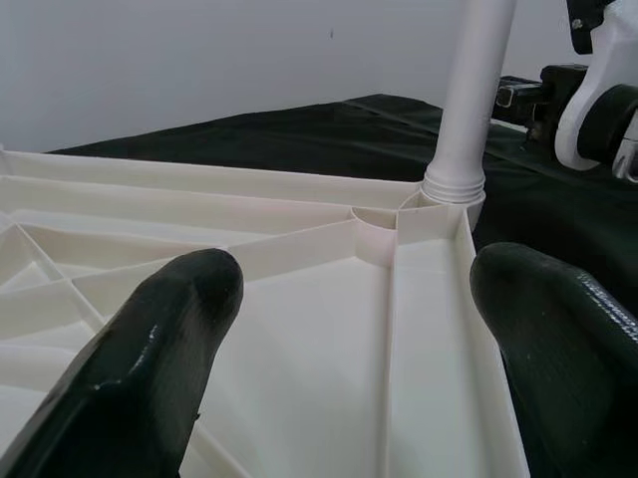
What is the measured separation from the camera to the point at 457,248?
10.24 inches

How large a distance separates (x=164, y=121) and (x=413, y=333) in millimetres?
417

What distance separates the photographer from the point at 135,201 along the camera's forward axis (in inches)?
11.65

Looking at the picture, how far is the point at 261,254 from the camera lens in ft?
0.78

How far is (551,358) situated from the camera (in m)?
0.07

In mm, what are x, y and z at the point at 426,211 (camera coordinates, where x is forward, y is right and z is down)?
(268, 69, -16)

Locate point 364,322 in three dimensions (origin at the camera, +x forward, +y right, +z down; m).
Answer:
(0.207, 0.022, 0.044)

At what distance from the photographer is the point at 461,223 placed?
270mm

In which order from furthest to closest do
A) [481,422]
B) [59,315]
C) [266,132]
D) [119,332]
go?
[266,132], [59,315], [481,422], [119,332]

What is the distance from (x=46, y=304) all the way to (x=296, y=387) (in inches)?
5.28

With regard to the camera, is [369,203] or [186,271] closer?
[186,271]

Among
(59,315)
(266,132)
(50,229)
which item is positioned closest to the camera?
(59,315)

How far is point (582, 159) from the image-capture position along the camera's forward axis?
25.0 centimetres

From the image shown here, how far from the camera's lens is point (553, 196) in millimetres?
346

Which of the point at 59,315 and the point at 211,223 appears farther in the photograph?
the point at 211,223

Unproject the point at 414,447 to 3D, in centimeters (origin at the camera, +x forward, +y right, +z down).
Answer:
(14.1, 3.2, 7.4)

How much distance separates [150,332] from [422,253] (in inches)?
8.39

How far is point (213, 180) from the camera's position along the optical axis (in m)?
0.30

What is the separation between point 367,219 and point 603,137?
5.68 inches

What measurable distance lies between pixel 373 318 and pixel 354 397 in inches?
2.11

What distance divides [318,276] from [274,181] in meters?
0.09

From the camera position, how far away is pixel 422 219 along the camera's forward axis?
0.876 ft

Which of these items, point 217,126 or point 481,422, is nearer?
point 481,422
